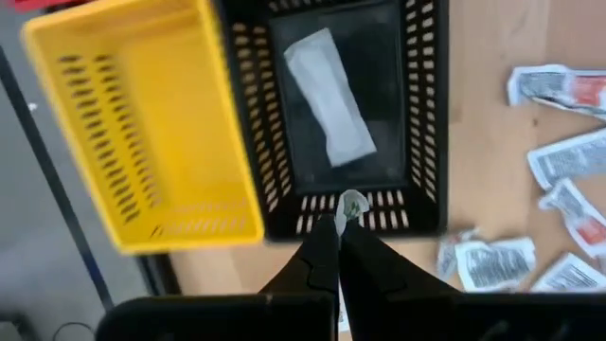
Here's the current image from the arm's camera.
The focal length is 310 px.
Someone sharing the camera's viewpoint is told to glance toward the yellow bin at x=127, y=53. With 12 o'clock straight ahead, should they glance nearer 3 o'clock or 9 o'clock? 9 o'clock
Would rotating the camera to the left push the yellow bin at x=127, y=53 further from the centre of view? no
